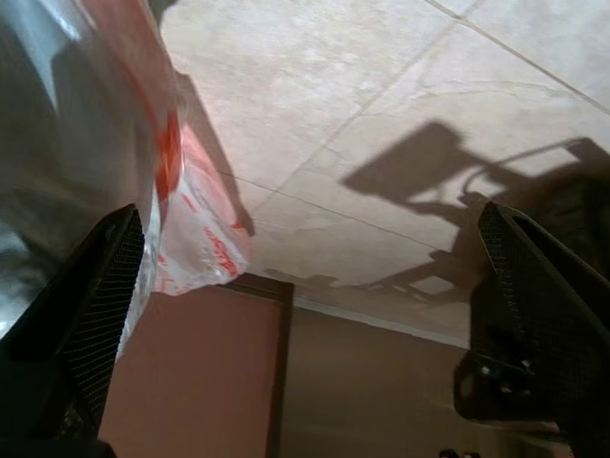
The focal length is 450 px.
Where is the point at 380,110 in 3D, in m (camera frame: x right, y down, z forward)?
(0.072, -0.115, 0.443)

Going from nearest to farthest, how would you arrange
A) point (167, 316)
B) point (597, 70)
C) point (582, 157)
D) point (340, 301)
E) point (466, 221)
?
point (597, 70) → point (582, 157) → point (466, 221) → point (167, 316) → point (340, 301)

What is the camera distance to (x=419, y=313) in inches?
39.80

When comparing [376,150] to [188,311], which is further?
[188,311]

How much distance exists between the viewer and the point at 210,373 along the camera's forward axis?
796 mm

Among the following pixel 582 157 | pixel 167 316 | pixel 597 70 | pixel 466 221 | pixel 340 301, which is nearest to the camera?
pixel 597 70

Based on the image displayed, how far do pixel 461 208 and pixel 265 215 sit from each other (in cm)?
27.2

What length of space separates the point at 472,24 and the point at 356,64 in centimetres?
9.4

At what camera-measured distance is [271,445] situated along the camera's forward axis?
788mm

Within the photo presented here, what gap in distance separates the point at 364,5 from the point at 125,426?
0.682 meters

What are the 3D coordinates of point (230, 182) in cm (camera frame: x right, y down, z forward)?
(-9.8, -6.1, 58.1)

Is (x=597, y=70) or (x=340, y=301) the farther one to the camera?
(x=340, y=301)

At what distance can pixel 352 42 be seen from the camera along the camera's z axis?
37.1 centimetres

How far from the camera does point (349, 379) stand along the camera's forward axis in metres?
1.001

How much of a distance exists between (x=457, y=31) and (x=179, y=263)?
0.414 meters

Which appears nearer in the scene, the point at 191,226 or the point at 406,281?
the point at 191,226

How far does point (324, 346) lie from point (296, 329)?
7.8 centimetres

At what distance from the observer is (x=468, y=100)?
42.4 centimetres

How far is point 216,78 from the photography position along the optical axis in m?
0.415

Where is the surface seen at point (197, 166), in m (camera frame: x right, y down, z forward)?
(-0.114, -0.065, 0.467)

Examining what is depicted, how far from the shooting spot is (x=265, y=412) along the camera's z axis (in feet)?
2.713

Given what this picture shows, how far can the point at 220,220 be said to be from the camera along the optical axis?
1.866ft

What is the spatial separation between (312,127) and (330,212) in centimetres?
19.2
